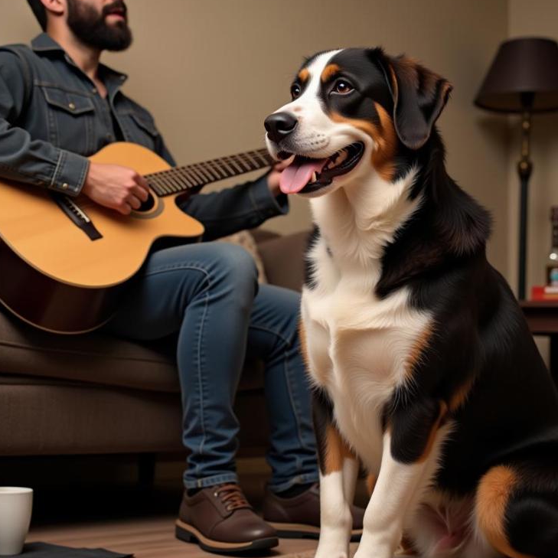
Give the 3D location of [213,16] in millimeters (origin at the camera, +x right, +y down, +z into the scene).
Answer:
(-224, -895, 3279)

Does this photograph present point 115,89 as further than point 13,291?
Yes

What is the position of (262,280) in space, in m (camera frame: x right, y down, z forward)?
(-0.05, 0.00, 2.72)

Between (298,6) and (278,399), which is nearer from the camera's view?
(278,399)

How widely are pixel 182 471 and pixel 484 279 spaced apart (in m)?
1.90

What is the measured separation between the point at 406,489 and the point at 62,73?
1482mm

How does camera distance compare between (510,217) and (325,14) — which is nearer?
(325,14)

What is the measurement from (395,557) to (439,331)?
400 millimetres

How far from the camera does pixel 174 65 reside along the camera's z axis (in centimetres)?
317

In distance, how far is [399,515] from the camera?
4.36 feet

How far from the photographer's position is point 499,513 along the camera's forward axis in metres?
1.36

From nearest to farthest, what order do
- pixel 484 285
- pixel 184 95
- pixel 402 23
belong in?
pixel 484 285, pixel 184 95, pixel 402 23

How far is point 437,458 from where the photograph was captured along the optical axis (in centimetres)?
139

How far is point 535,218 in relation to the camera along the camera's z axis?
14.4ft

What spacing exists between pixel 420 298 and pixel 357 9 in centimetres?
267

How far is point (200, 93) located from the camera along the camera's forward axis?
3.26 meters

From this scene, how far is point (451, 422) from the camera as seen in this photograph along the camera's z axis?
1394 mm

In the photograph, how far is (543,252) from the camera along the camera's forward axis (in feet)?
14.3

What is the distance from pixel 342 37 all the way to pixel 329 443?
2.57 m

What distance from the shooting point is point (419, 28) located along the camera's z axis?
4058 millimetres

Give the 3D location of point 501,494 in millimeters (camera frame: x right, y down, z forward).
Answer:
(316, 306, 1372)

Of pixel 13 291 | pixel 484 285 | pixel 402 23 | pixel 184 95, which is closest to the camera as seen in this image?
pixel 484 285

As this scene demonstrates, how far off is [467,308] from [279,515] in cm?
91
